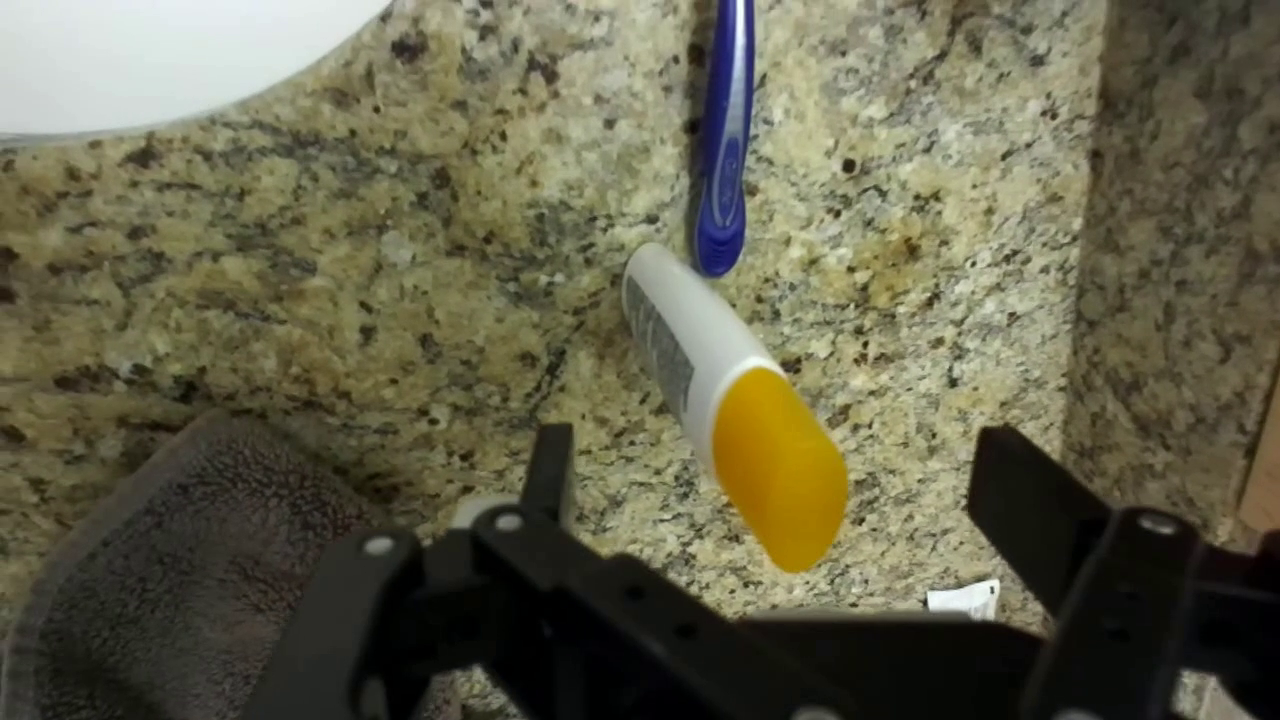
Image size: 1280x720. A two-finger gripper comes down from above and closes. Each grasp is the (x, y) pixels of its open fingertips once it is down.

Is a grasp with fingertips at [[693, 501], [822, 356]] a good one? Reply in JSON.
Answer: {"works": true}

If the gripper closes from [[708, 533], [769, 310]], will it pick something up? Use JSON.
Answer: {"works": true}

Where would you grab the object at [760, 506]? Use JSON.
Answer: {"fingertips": [[649, 442], [830, 419]]}

